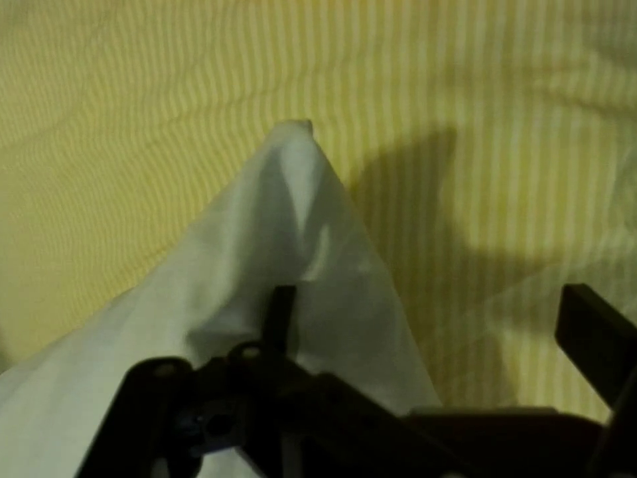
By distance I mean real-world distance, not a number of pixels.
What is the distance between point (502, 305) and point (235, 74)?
0.18 m

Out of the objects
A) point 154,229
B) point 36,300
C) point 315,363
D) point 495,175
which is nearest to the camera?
point 315,363

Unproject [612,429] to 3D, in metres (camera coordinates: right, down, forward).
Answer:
(0.049, 0.032, 0.079)

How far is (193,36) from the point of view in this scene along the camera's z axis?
0.28 m

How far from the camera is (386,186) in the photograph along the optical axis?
0.23 m

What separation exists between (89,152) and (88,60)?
0.208 feet

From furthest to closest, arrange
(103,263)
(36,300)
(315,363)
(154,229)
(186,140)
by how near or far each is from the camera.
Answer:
(36,300)
(103,263)
(154,229)
(186,140)
(315,363)

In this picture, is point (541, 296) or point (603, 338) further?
point (541, 296)

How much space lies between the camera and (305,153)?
14.8cm

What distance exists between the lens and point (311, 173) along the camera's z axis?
0.15 m

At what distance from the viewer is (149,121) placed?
12.41 inches

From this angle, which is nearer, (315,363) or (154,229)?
(315,363)

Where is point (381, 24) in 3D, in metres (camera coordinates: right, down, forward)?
(0.029, -0.098, 0.222)

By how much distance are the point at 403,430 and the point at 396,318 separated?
9.6 cm

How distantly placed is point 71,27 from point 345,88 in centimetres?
22.2

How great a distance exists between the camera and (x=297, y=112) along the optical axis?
25.3cm

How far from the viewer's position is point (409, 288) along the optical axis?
0.776ft

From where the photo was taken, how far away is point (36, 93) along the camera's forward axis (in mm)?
382

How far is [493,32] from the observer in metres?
0.20

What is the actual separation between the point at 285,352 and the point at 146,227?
25.1 cm

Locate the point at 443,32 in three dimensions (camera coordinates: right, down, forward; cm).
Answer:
(5.5, -9.0, 21.2)
